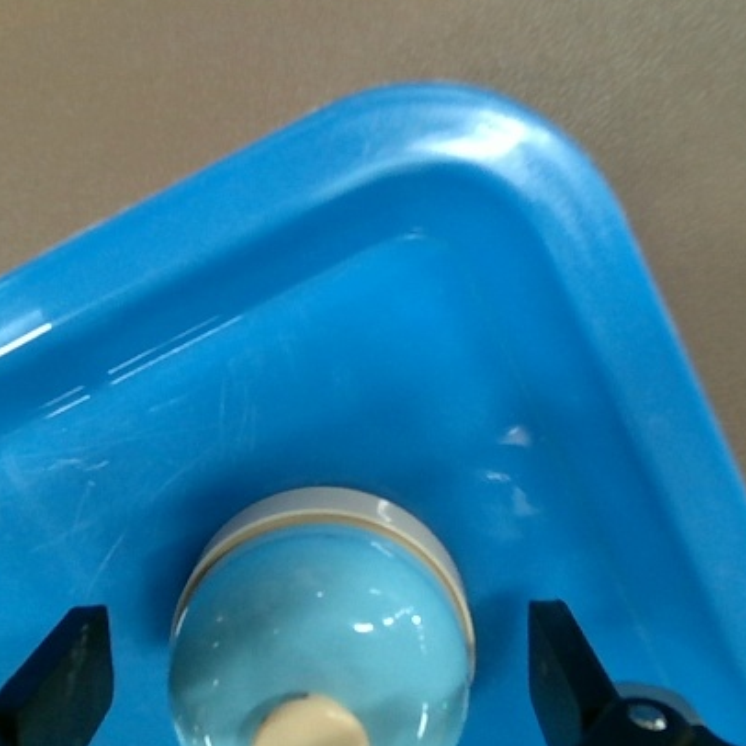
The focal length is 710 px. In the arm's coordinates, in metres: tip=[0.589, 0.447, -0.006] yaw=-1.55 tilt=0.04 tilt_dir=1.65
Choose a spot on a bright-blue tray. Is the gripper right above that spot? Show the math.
Bright-blue tray: pixel (395, 300)
Spot straight below the gripper: (319, 616)
Gap right in the image ≈ 0.018 m
Gap up in the image ≈ 0.073 m
Image right, in the arm's axes = (cos(yaw), sin(yaw)) = (cos(-1.55), sin(-1.55)) = (0.021, -1.000)
Image up, in the arm's axes = (-sin(yaw), cos(yaw)) = (1.000, 0.021)
Move = gap right × image right + gap up × image up = 0.018 × (0.021, -1.000) + 0.073 × (1.000, 0.021) = (0.073, -0.016) m
Goal = tip + move = (0.589, 0.447) + (0.073, -0.016) = (0.662, 0.431) m
Length of the move = √(0.073² + (-0.016)²) = 0.075 m
Lined up (within 0.02 m)? 0.075 ≥ 0.02, so no
